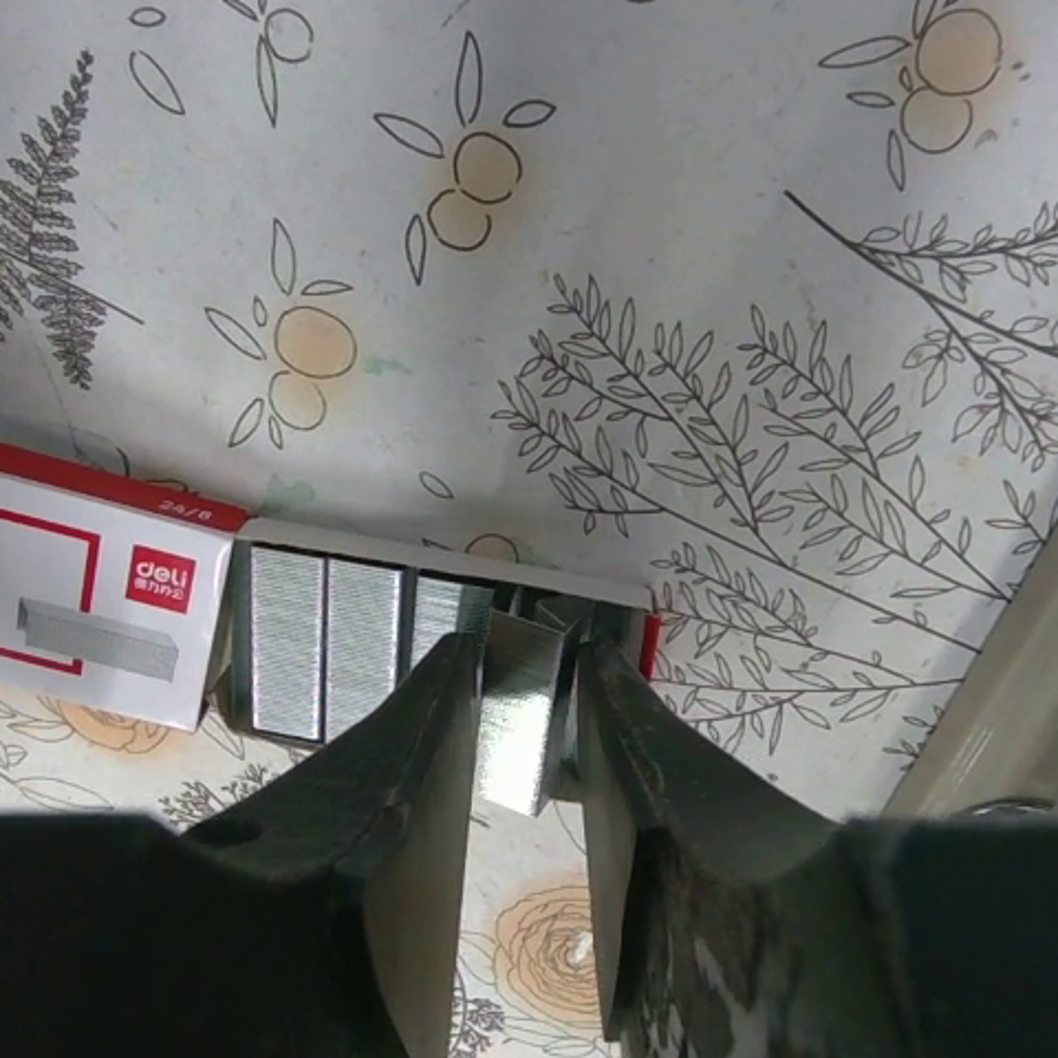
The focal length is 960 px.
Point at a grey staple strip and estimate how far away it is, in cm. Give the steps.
Location: (71, 633)
Endpoints: (18, 619), (176, 659)
Size in pixels = √((176 - 18)² + (659 - 619)²) = 163 px
True size ≈ 2.6 cm
Distance from the camera = focal length × true size / size in pixels = 960 × 2.6 / 163 = 15.3 cm
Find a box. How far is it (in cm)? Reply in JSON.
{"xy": [18, 567], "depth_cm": 15.0}
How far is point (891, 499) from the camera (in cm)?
14.0
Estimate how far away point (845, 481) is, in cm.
14.0
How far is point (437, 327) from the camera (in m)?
0.140
